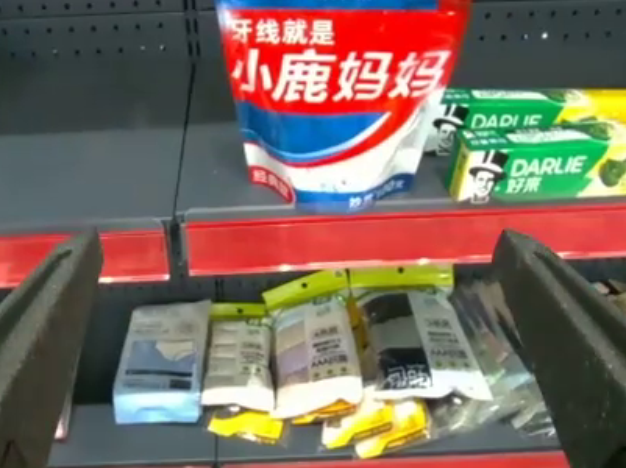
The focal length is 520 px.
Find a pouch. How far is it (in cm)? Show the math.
Location: (344, 86)
Endpoints: (234, 97), (441, 97)
Span in pixels = 441 - 234 = 207 px
Physical span ≈ 13.3 cm
Depth = focal length · physical span / span in pixels = 520 · 13.3 / 207 = 33.4 cm
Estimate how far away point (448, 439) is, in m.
0.704
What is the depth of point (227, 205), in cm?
37.8
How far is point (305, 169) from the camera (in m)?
0.348
